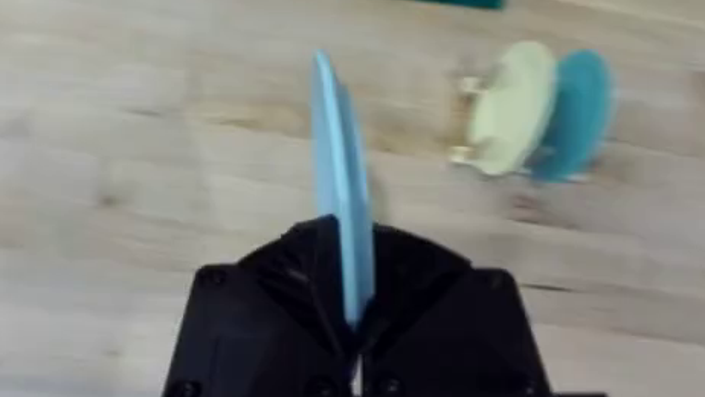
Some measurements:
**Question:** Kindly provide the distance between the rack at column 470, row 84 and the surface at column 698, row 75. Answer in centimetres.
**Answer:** 24.6 cm

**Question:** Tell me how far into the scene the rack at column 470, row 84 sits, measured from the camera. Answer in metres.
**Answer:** 0.522 m

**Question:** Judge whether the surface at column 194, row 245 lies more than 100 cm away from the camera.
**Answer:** Nope

